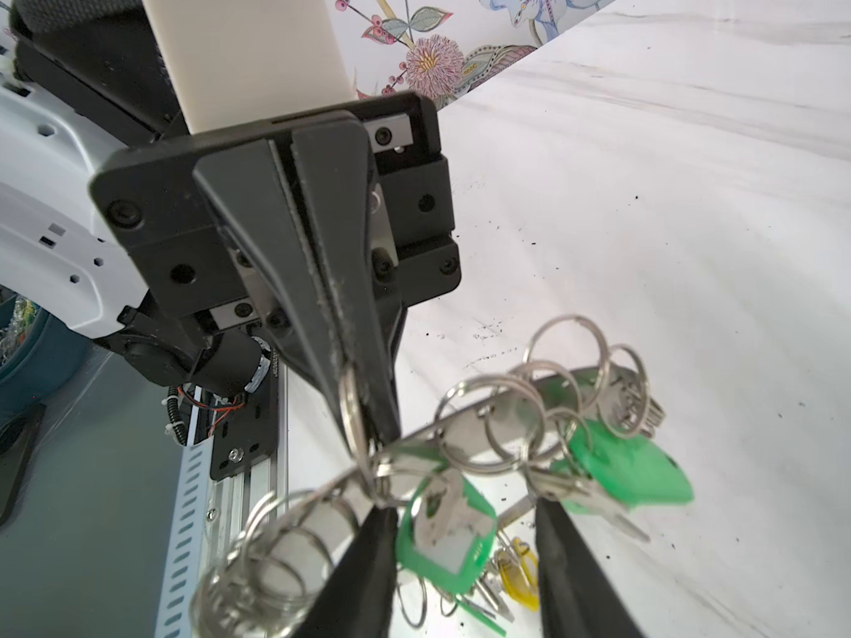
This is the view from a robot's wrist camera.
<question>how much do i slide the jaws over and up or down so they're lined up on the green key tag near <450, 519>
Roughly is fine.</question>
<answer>Left by 1 mm / up by 6 mm.</answer>
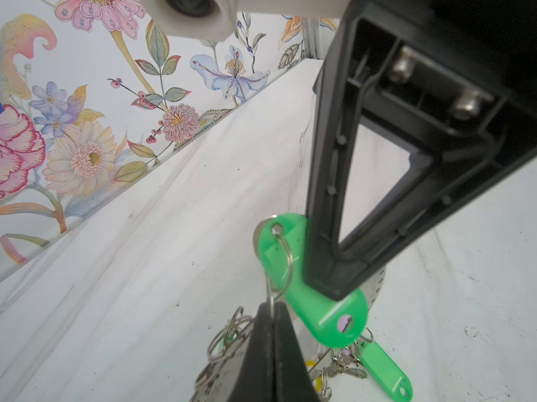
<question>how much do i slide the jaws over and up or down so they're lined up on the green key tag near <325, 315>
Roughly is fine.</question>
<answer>Right by 19 mm / up by 12 mm.</answer>
